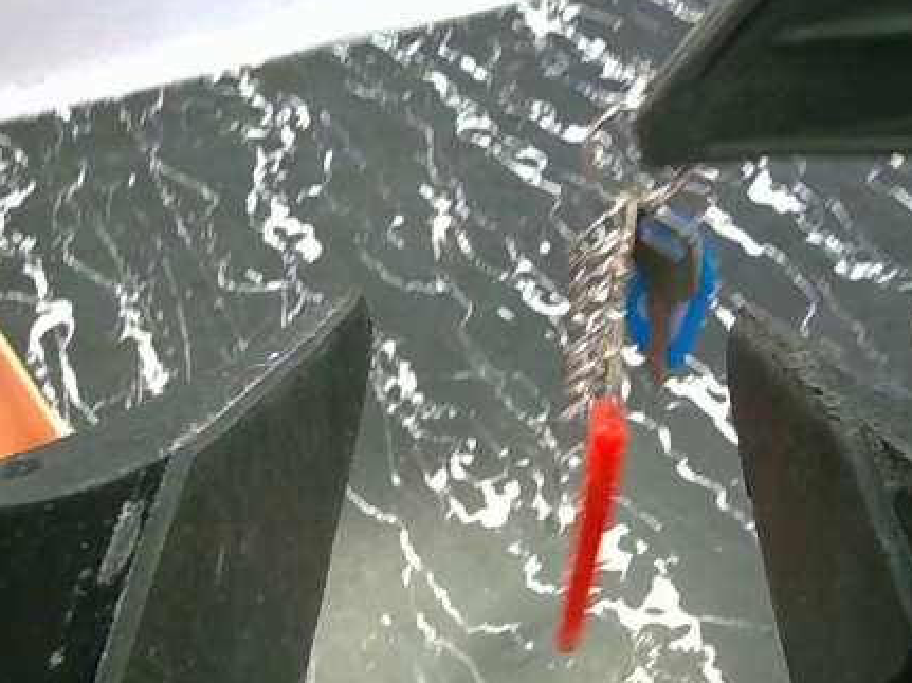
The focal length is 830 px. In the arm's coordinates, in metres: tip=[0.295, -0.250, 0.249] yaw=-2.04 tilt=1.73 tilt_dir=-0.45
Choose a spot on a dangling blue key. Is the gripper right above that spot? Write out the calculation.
Dangling blue key: pixel (676, 278)
Spot straight below the gripper: below the picture
Error right in the picture ~ 0.032 m
Error up in the picture ~ 0.033 m
Picture right, in the arm's axes = (cos(yaw), sin(yaw)) = (cos(-2.04), sin(-2.04)) = (-0.452, -0.892)
Picture up, in the arm's axes = (-sin(yaw), cos(yaw)) = (0.892, -0.452)
Move = error right * picture right + error up * picture up = 0.032 * (-0.452, -0.892) + 0.033 * (0.892, -0.452) = (0.015, -0.043) m
Goal = tip + move = (0.295, -0.250) + (0.015, -0.043) = (0.310, -0.293) m
Length of the move = sqrt(0.015**2 + (-0.043)**2) = 0.046 m
Lined up (within 0.02 m)? 0.046 >= 0.02, so no
